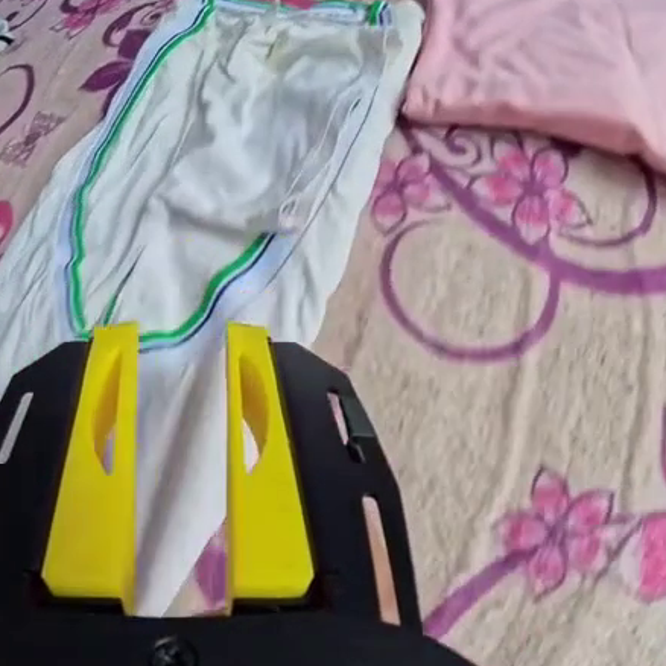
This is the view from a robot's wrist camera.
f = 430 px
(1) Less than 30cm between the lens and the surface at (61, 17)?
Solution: nope
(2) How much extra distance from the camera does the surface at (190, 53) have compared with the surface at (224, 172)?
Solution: 5cm, approximately.
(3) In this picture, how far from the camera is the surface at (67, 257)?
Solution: The camera is 25cm from the surface at (67, 257).
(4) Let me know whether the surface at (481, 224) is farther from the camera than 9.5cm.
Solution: yep
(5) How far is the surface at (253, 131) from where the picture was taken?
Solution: That's 28cm.
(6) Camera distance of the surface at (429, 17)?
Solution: Looks like 29cm.
